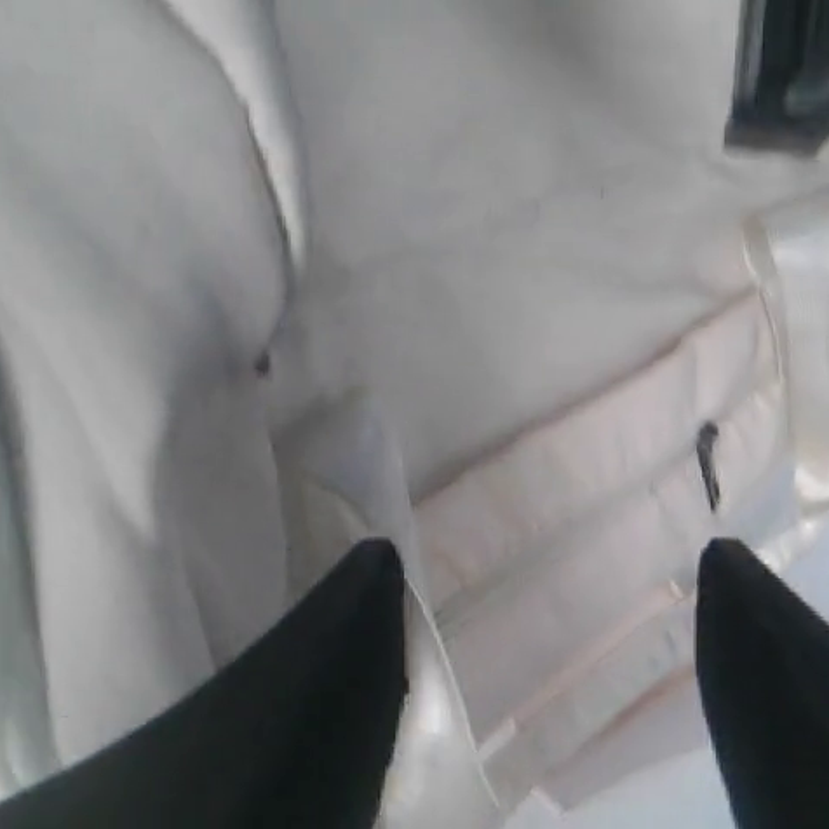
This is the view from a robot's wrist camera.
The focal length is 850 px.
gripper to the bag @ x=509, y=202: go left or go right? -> For the bag @ x=509, y=202, it's left.
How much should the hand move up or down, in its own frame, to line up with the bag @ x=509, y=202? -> Move the gripper 2.3 centimetres up.
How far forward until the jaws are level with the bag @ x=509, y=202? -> Estimated 19.3 centimetres.
